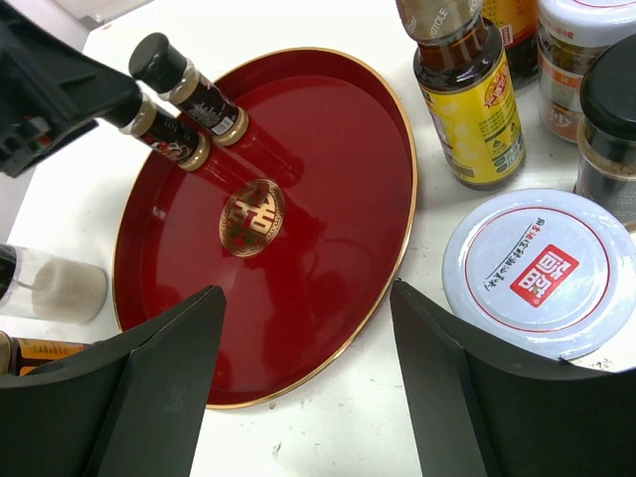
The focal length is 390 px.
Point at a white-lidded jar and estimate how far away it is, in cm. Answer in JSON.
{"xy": [542, 273], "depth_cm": 13.1}
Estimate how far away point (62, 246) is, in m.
0.487
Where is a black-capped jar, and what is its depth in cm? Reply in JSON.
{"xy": [611, 129], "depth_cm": 13.0}
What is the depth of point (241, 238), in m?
0.332
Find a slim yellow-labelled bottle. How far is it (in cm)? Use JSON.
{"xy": [467, 99], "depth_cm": 16.9}
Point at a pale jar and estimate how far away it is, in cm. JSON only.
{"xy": [55, 288], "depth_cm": 36.8}
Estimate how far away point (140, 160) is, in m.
0.457
